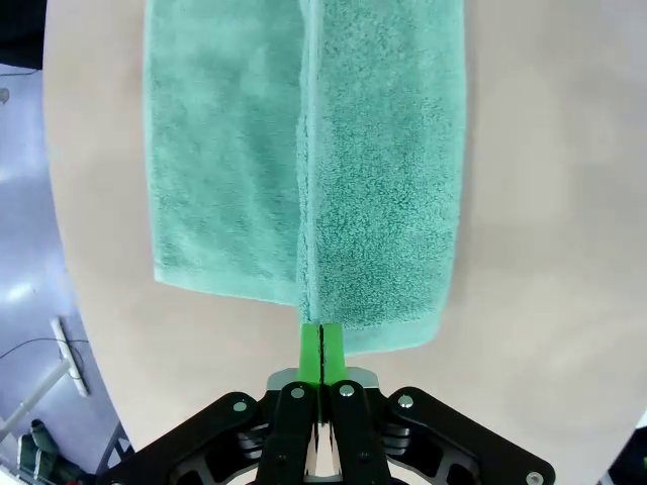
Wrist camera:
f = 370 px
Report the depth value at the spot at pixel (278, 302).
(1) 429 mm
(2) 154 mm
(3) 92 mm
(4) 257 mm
(4) 257 mm
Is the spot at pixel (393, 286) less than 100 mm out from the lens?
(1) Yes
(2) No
(2) No
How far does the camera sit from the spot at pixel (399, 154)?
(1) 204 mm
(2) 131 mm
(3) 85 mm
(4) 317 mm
(1) 204 mm
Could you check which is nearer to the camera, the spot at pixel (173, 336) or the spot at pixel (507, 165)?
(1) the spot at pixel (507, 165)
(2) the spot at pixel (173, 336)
(1) the spot at pixel (507, 165)
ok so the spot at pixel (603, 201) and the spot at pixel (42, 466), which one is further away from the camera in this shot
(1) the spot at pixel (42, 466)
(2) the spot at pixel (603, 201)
(1) the spot at pixel (42, 466)
